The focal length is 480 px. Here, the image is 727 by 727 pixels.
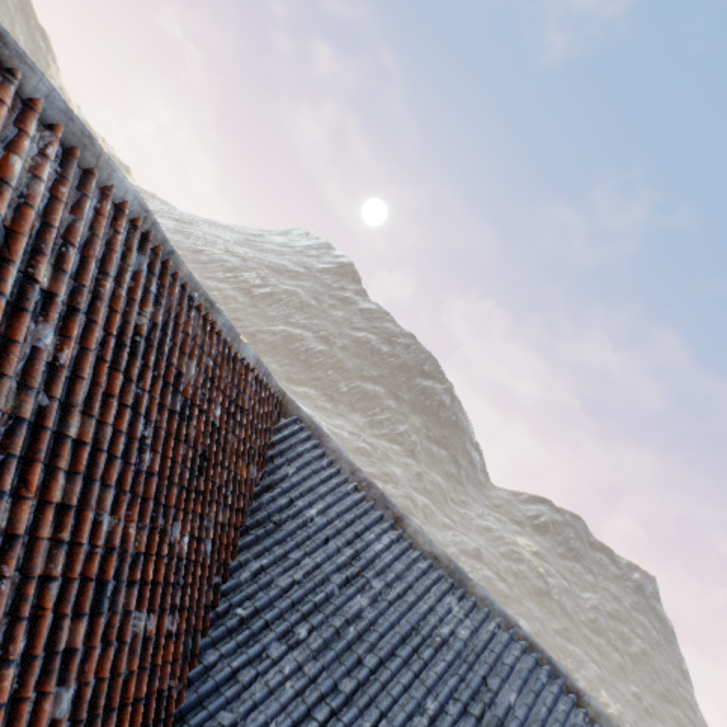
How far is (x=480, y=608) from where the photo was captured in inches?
247

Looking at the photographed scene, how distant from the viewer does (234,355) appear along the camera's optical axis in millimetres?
6202

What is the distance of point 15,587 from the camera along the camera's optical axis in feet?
8.63

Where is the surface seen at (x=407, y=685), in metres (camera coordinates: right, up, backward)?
(0.49, -3.60, -5.18)

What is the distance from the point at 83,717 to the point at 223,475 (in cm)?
277

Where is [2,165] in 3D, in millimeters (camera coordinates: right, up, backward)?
(-2156, 1172, -2815)

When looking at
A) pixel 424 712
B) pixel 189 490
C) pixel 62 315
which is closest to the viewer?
pixel 62 315

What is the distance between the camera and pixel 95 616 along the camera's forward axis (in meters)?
3.23

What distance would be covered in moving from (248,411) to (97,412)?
3.04 meters

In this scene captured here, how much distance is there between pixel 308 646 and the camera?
5.14 m

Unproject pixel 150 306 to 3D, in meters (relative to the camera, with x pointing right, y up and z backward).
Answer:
(-1.90, 0.49, -4.18)

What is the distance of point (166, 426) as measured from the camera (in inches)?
174

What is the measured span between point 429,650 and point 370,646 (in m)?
0.74

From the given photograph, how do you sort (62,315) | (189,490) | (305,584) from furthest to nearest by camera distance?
(305,584), (189,490), (62,315)

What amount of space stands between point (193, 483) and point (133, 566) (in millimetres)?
1147

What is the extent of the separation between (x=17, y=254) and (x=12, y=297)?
0.86 feet

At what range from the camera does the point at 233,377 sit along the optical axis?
6.07 metres

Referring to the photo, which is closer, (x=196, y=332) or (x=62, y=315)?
(x=62, y=315)

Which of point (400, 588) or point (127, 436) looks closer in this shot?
point (127, 436)

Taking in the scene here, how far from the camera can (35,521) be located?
2.80 m

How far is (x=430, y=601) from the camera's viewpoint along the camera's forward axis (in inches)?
239

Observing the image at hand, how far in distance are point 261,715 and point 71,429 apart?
3.42m

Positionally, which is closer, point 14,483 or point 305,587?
point 14,483
